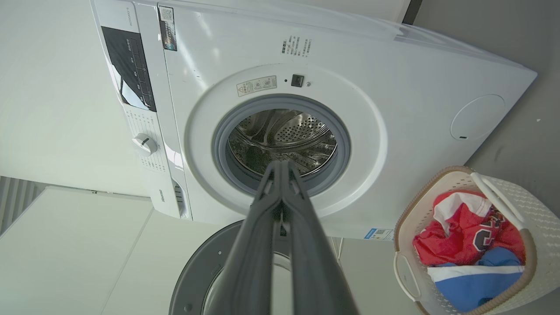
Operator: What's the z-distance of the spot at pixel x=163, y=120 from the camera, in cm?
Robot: Estimated at 46.7 centimeters.
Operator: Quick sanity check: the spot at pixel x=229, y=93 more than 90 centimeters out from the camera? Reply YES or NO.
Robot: NO
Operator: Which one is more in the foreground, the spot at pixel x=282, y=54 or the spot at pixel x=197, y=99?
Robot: Looks like the spot at pixel x=282, y=54.
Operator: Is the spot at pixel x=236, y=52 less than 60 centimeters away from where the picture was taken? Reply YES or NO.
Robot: YES
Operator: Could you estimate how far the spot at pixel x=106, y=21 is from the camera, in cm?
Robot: Estimated at 35.0 centimeters.
